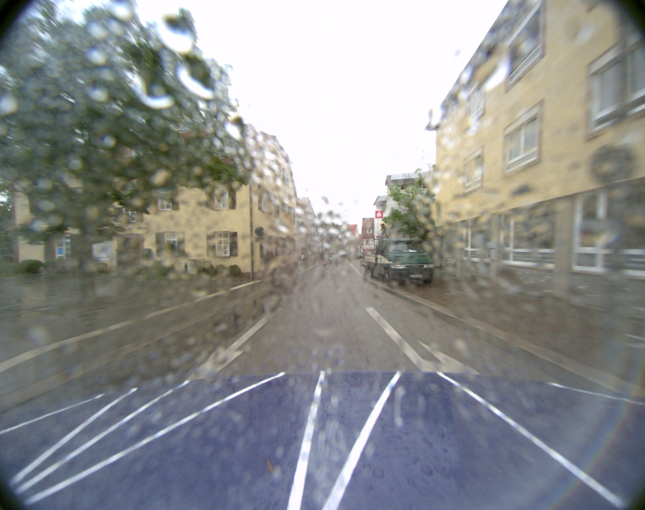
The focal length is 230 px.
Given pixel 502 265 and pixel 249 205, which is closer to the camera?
pixel 502 265

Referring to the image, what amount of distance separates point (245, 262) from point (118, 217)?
7.49 meters

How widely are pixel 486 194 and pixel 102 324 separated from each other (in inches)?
558

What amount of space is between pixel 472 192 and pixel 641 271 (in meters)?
7.12

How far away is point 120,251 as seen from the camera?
1287 centimetres

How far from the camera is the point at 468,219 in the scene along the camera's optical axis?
11.6 m

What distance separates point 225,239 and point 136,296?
26.2ft

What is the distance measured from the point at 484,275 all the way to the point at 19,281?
27.3 meters

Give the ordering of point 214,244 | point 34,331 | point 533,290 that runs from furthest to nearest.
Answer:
point 214,244 → point 533,290 → point 34,331

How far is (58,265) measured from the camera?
44.9 ft

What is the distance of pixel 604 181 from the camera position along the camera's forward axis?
290 cm

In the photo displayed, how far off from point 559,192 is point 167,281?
17.0 meters

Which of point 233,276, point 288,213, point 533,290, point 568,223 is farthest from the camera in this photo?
point 288,213

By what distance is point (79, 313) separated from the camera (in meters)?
6.56

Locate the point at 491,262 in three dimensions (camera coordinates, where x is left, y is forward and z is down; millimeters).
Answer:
(-7185, 9718, 213)

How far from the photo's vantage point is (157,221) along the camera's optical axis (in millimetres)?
14366

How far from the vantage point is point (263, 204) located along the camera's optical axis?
15299 millimetres

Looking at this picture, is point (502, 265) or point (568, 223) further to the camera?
point (502, 265)

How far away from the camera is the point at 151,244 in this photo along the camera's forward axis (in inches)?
573

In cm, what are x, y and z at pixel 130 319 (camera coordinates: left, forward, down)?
(516, 604, 165)

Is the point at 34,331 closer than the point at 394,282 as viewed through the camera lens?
Yes

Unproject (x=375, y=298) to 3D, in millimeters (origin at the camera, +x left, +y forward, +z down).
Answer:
(-1879, 8295, 1488)

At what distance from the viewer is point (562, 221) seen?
6.55 m
